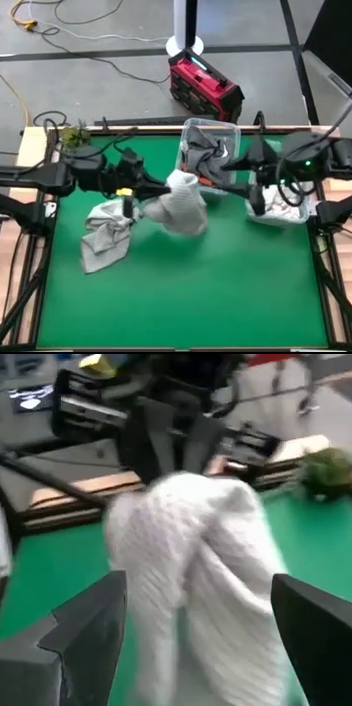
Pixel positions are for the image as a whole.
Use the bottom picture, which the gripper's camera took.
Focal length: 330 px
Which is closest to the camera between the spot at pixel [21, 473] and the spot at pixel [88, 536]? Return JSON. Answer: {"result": "spot at pixel [21, 473]"}
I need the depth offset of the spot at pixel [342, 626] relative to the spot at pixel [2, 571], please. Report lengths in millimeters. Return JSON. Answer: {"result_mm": -601}
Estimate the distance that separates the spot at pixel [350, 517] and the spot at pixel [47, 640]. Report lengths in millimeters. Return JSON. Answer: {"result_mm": 689}
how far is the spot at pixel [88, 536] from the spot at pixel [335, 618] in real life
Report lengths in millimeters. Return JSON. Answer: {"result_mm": 702}
